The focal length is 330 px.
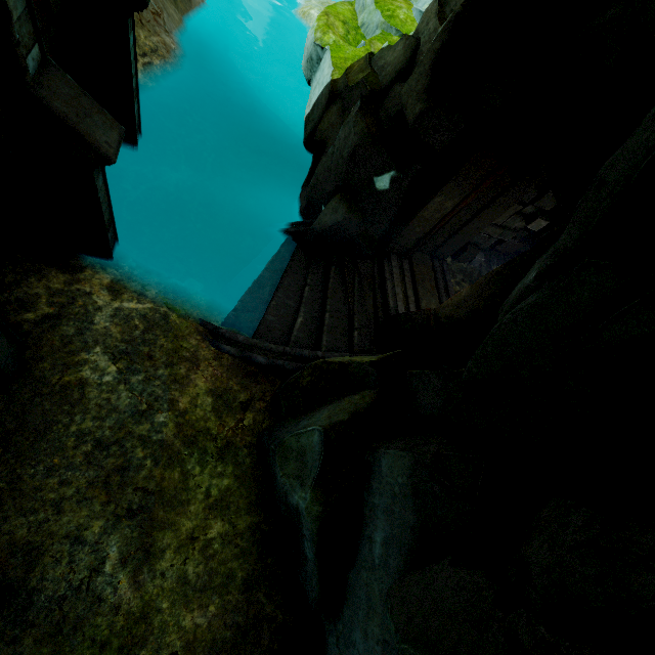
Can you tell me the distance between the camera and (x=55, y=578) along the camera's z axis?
419 cm

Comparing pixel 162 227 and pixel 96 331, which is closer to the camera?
pixel 96 331

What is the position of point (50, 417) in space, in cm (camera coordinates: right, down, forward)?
(-409, 132, 484)

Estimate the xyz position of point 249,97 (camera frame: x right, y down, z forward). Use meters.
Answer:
(-2.71, -7.96, 11.34)

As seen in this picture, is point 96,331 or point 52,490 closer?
point 52,490

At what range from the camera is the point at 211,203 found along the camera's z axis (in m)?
9.05

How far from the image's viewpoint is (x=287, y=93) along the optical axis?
12516 mm

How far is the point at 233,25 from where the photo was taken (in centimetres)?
1266

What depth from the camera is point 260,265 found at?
8.56 m

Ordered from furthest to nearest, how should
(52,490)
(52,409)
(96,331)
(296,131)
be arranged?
(296,131)
(96,331)
(52,409)
(52,490)

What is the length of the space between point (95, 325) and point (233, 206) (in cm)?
513

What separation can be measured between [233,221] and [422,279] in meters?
5.36

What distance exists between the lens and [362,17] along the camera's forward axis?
10391 millimetres

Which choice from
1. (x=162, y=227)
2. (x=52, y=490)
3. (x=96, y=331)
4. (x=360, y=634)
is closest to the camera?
(x=360, y=634)

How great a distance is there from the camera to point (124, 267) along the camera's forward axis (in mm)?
6926

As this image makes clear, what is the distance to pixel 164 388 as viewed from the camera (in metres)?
5.73

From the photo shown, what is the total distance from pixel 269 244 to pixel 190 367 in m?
4.26

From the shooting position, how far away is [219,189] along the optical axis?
9.34 meters

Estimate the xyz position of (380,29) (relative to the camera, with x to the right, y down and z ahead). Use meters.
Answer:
(1.60, -9.07, 9.95)

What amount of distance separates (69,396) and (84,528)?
190cm

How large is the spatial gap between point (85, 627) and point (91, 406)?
2.80 meters

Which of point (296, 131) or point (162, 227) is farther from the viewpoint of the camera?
point (296, 131)

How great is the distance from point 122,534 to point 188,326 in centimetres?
365
